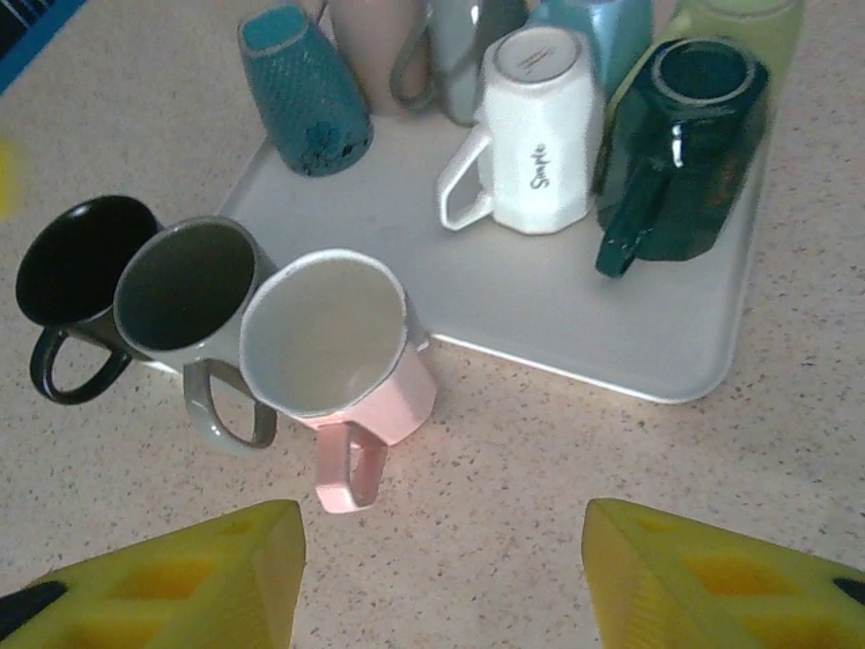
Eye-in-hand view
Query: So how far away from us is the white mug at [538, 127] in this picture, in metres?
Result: I'd say 0.291 metres.
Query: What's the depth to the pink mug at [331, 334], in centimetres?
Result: About 28.9 centimetres from the camera.
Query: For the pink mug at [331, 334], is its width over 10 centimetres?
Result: No.
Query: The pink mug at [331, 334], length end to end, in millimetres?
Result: Roughly 109 millimetres at its longest.
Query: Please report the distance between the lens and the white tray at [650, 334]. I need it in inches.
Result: The camera is 12.7 inches from the white tray at [650, 334].
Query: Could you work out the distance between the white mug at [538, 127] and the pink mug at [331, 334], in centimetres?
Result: It comes to 16.1 centimetres.
